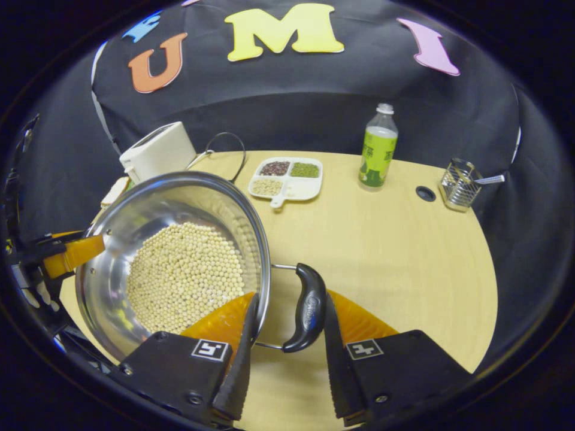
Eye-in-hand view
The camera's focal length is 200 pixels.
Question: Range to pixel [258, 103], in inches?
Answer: Approximately 20.4in.

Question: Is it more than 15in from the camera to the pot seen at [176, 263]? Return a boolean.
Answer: false

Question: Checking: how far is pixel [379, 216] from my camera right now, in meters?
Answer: 0.350m from the camera.

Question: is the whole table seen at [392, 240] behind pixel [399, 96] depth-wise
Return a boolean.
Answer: false

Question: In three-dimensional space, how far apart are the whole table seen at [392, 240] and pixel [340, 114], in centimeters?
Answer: 45.8cm

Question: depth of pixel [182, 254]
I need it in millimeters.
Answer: It's about 215mm away.

